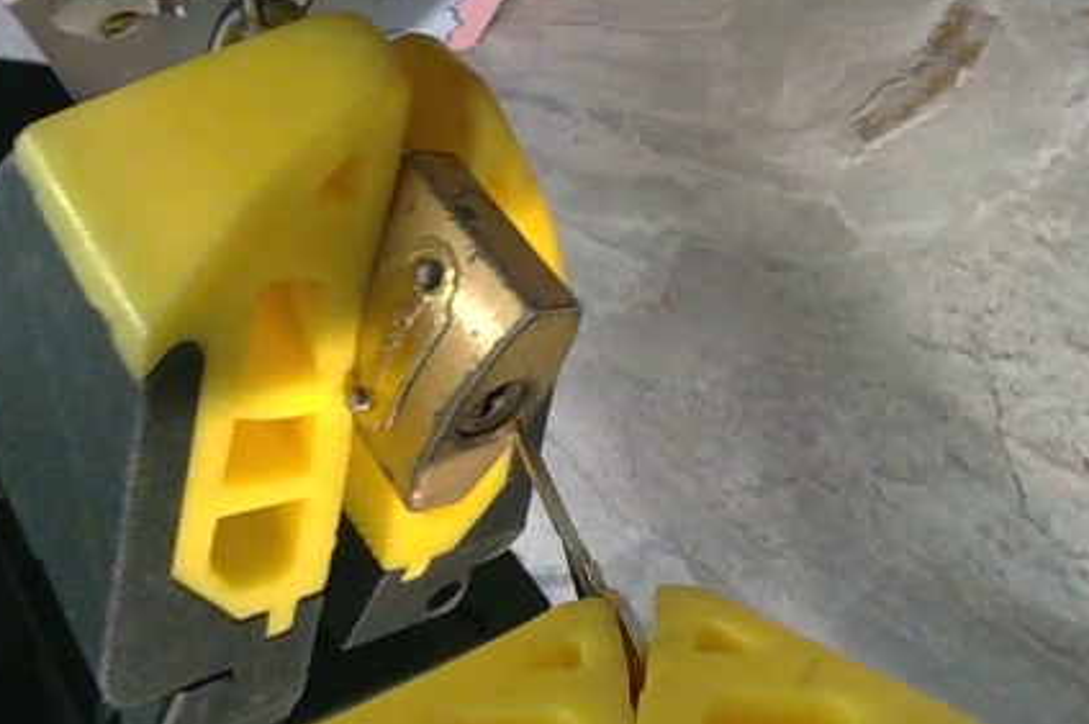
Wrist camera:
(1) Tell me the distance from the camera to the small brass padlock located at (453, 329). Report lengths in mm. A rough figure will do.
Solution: About 100 mm.
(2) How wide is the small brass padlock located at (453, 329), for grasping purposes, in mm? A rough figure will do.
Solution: About 21 mm.
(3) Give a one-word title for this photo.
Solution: Unlocking
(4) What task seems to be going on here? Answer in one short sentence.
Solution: A thin metal tool is being brought to the keyhole of a padlock, perhaps to unlock it.
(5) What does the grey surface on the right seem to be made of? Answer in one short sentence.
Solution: It seems to be made of stone, or something with a marble-like look.
